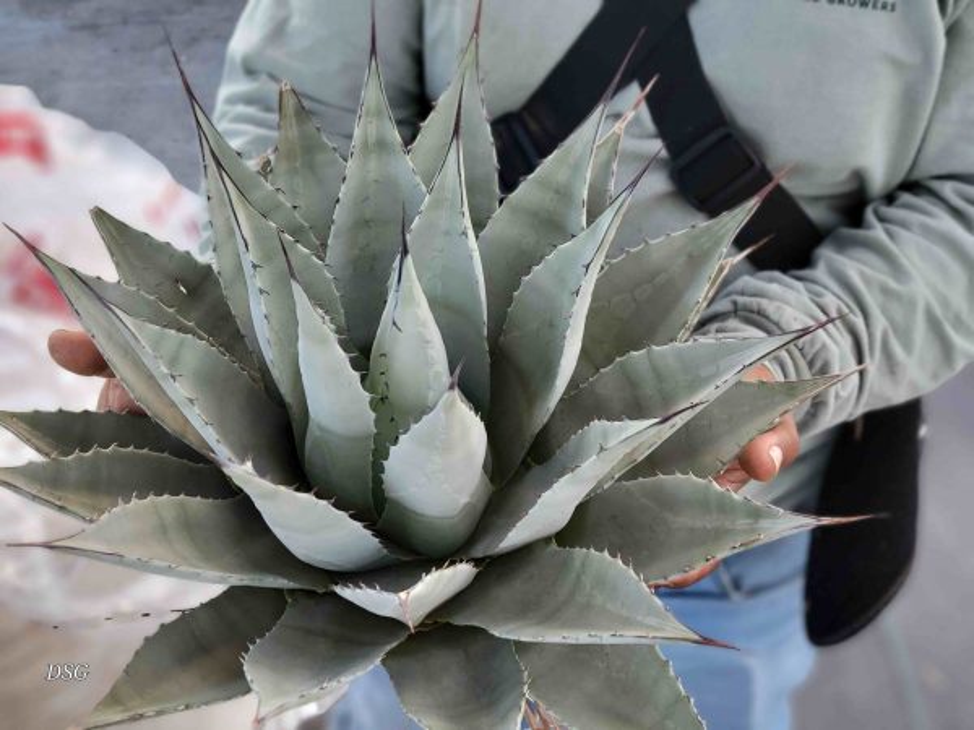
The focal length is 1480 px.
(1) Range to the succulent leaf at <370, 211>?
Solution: 74.4 cm
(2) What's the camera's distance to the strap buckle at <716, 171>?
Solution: 108.1 cm
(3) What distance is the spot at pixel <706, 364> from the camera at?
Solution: 68.9 cm
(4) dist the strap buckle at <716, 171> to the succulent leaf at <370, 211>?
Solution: 41.1 cm
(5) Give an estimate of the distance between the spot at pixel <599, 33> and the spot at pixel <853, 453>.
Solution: 43.3 cm
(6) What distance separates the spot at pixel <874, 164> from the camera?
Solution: 110.2 cm
